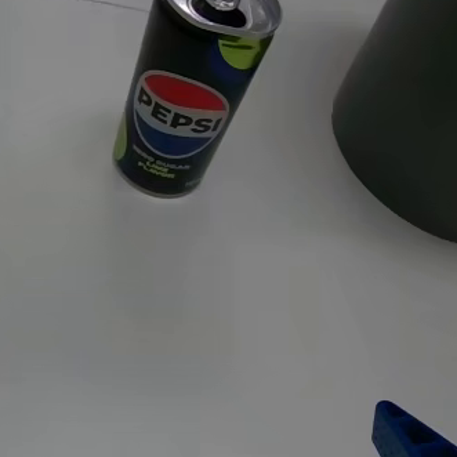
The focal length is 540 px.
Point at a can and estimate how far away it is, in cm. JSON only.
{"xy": [192, 78], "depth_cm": 22.7}
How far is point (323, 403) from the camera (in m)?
0.260
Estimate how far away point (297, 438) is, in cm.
24.8
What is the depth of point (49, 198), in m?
0.276
